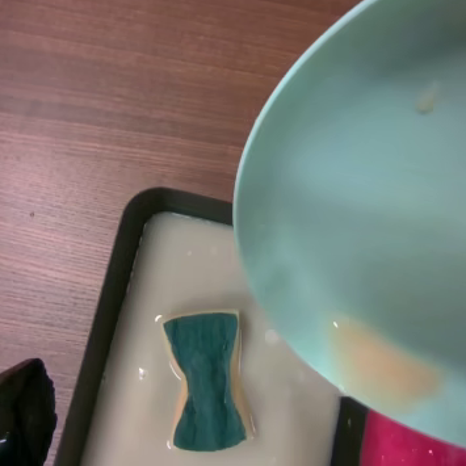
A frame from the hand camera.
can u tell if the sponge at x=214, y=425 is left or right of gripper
Left.
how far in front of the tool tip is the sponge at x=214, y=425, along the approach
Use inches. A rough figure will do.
The sponge at x=214, y=425 is 5 inches ahead.
